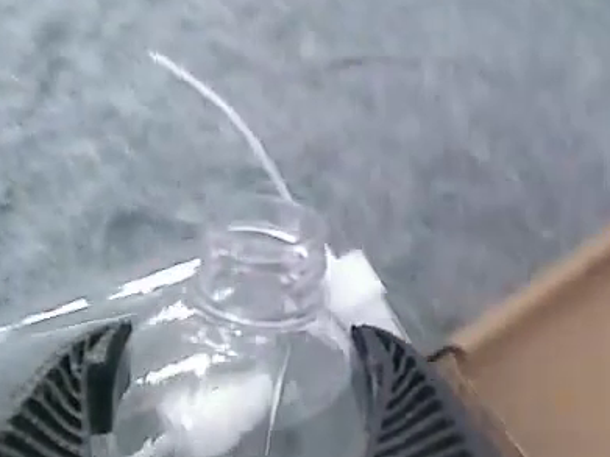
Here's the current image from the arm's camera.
[request] Say the depth of the point at [556, 251]. Answer in m.
[reply] 0.271 meters
[request] Could you estimate how far the point at [559, 66] is from the camera in m?
[reply] 0.319 meters
[request] Quick one: depth of the point at [361, 3] in m?
[reply] 0.313 meters
[request] Distance between the point at [50, 410] and the point at [361, 3] please
Answer in m.
[reply] 0.254 meters
[request] what depth is the point at [256, 22] at
Answer in m.
[reply] 0.290 meters
[request] How far does the camera sit from the point at [47, 409] in m?
[reply] 0.101 meters
[request] Find the real distance, not the image one, between the point at [556, 251] and the point at [256, 22]. Answer in m.
[reply] 0.147 meters
